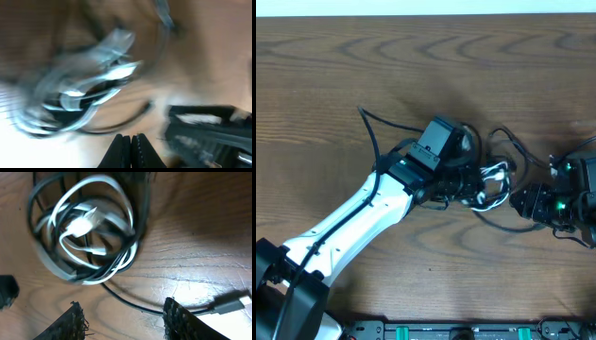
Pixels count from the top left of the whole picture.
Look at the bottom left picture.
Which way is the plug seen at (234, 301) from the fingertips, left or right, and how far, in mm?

Right: 99 millimeters.

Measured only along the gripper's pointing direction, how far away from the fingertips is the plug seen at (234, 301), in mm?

Around 33 millimeters.

